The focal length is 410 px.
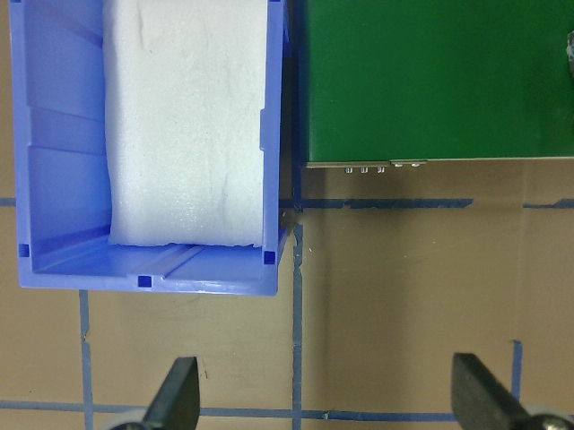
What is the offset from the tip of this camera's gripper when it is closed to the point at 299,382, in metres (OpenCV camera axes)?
(-0.003, 0.130, 0.301)

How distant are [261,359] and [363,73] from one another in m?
0.316

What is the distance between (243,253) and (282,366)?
0.149 metres

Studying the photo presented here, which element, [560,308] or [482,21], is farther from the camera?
[560,308]

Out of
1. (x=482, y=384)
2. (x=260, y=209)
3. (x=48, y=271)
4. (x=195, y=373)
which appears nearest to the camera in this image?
(x=482, y=384)

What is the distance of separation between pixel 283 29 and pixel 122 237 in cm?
25.9

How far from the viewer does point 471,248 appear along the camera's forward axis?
43.7cm

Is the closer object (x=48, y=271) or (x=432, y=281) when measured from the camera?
(x=48, y=271)

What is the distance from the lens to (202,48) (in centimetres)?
40.3

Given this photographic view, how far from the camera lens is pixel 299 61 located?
361mm

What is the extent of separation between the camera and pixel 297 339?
456 mm

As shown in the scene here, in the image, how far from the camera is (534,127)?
0.351 m

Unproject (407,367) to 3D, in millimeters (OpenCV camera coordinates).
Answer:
(128, 169, 455)

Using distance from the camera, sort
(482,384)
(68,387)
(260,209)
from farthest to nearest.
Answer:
(68,387) > (260,209) > (482,384)

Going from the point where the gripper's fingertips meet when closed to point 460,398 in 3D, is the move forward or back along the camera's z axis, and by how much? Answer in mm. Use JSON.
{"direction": "back", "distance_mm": 23}

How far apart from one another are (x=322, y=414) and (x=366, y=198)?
0.810 ft

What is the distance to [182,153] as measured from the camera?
1.356 feet

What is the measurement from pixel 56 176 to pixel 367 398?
1.263 feet

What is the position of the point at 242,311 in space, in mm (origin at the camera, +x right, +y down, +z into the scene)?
(-53, 107, 455)

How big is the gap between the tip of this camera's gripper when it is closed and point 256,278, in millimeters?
167

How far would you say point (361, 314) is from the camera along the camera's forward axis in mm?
450

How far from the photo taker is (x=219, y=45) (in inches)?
15.81

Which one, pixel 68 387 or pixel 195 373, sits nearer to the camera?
pixel 195 373

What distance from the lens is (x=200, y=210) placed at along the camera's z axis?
41.8 centimetres

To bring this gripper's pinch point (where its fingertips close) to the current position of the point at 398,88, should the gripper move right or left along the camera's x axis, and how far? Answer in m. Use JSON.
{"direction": "right", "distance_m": 0.080}

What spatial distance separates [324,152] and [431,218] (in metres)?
0.150

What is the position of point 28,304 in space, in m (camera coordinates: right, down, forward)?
(-0.294, 0.101, 0.463)
